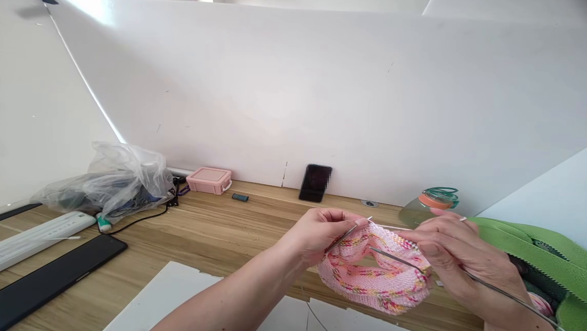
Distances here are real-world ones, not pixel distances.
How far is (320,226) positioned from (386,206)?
1.597 ft

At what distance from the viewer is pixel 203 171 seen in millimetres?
517

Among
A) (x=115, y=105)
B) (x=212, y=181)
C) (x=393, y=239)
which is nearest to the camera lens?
(x=393, y=239)

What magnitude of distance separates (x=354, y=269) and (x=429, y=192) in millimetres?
349

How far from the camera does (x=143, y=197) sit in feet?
1.292

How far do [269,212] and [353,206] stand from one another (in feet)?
0.916

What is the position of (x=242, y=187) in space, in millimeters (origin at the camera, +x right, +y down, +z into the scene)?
(-184, 104, 569)

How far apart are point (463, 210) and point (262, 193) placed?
707 millimetres

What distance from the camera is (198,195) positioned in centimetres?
49.6

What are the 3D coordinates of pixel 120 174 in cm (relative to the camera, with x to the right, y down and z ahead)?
(-46.5, 3.4, 40.0)

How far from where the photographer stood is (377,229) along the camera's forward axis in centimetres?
22.0

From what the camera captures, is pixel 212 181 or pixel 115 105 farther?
pixel 115 105

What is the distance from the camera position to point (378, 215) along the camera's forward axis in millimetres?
535

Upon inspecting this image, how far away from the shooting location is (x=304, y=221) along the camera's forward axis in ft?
0.735

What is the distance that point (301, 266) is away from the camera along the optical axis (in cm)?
19.5

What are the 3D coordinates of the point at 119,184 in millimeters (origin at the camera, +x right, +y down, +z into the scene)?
(-445, 66, 381)

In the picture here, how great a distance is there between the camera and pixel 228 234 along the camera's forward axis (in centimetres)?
38.8

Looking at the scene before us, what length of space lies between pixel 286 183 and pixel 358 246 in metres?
0.397

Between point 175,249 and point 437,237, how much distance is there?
18.01 inches

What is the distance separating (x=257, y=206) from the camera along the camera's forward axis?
1.609 feet

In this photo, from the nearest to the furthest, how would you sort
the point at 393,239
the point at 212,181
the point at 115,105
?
1. the point at 393,239
2. the point at 212,181
3. the point at 115,105
